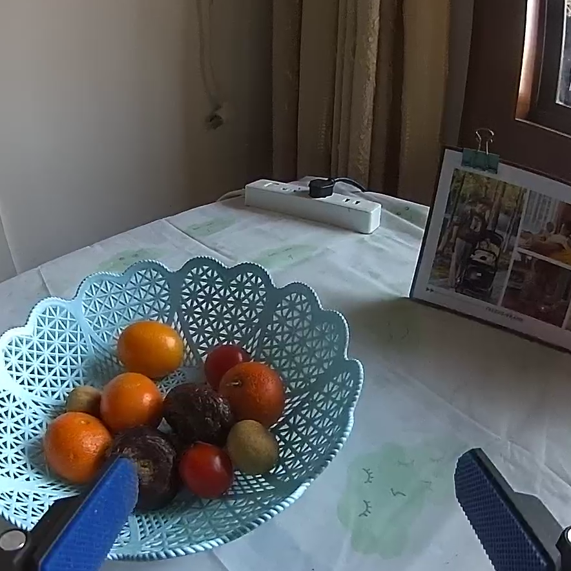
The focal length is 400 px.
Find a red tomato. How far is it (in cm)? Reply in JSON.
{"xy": [204, 467], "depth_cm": 18.0}
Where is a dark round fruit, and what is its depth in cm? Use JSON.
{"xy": [197, 412], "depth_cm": 19.3}
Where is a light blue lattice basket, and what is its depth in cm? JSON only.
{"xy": [215, 304], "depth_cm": 28.0}
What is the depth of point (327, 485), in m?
0.203
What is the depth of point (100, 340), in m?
0.257
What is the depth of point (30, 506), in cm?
13.9
